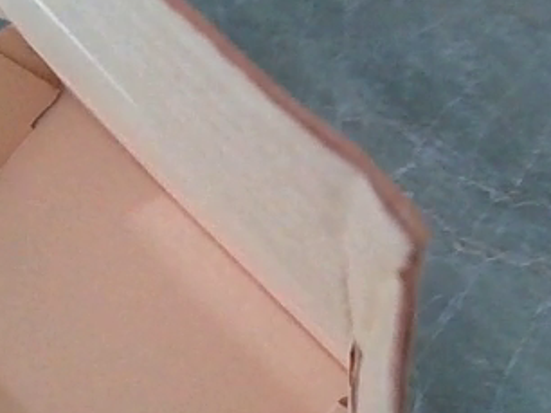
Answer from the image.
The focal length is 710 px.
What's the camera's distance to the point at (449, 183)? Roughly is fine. 219 millimetres
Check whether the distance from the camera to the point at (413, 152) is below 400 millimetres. yes
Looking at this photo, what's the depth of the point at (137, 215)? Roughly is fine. 231 millimetres
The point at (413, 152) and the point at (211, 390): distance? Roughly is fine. 97 millimetres
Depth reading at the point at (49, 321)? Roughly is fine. 232 millimetres
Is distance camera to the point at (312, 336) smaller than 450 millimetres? yes
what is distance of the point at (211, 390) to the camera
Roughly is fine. 218 millimetres
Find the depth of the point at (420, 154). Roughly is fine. 222 millimetres
